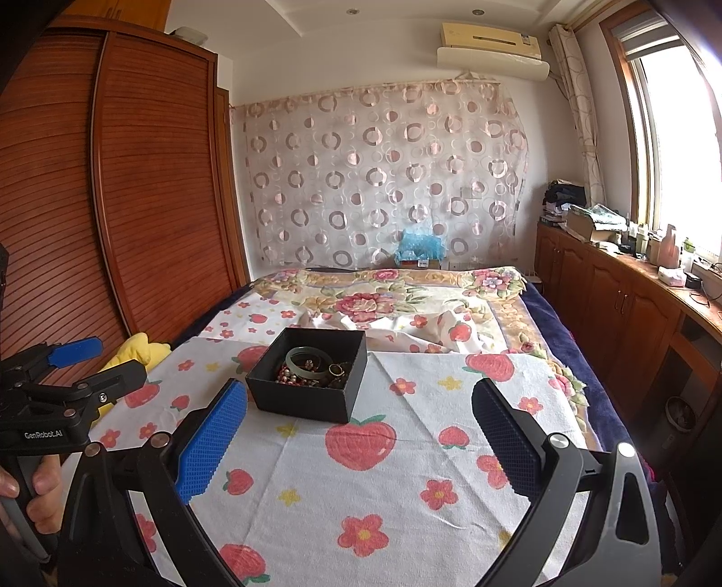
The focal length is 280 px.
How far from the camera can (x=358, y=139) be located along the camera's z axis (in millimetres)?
1824

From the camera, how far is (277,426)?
308mm

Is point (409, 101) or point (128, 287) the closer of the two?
point (128, 287)

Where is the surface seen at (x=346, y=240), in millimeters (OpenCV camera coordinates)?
(-104, -508, 2181)

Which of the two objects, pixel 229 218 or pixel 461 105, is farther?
pixel 461 105

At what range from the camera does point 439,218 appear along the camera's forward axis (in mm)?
2005

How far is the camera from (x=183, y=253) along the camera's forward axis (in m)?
1.02

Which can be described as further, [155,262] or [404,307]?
[404,307]

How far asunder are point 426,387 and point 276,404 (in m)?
0.20

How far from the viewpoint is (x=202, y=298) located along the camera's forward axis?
116.0cm

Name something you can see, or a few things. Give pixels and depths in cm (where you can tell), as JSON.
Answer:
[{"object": "black open box", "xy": [312, 398], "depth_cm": 29.7}, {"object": "pale green bangle", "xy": [312, 361]}, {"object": "wooden wardrobe", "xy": [112, 202]}]

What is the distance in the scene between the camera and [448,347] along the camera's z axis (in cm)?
76.7

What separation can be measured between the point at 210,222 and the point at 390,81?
5.475 feet

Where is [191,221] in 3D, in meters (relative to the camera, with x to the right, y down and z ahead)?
(-0.761, -0.377, 1.047)

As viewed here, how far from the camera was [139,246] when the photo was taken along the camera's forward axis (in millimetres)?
768

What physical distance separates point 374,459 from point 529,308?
106.8 centimetres

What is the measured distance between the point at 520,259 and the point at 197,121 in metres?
2.37

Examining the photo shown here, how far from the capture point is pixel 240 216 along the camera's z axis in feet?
7.28
